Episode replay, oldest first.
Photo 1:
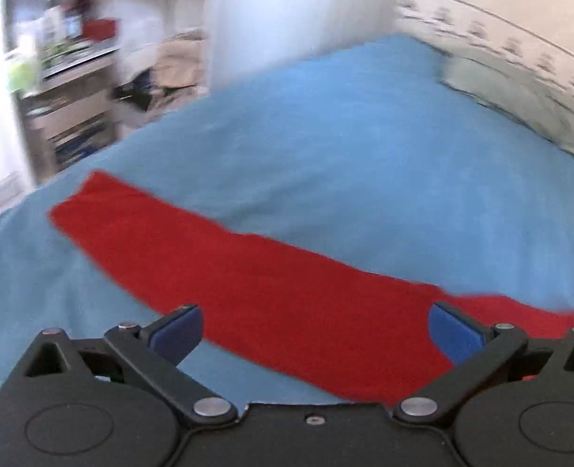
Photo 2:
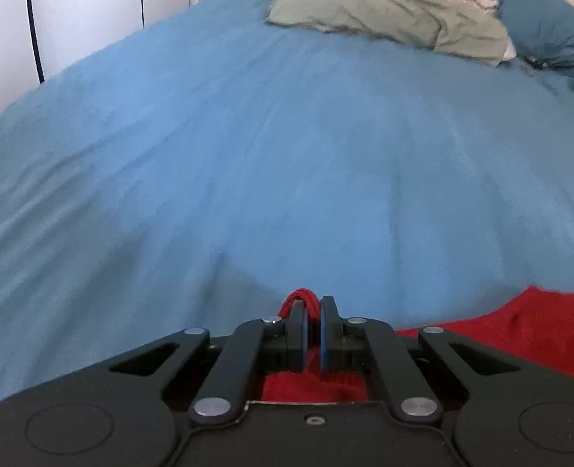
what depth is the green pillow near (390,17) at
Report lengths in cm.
69.9 cm
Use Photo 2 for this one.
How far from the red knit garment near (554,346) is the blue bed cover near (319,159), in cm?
26.6 cm
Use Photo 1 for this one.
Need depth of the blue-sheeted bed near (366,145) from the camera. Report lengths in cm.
51.5 cm
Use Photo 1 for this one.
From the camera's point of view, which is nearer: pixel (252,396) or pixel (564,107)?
pixel (252,396)
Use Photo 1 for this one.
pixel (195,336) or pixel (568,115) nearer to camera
pixel (195,336)
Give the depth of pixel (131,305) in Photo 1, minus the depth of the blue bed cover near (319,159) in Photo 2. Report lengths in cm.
-6.0 cm
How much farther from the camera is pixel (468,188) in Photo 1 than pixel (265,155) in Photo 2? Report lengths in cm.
15.8 cm
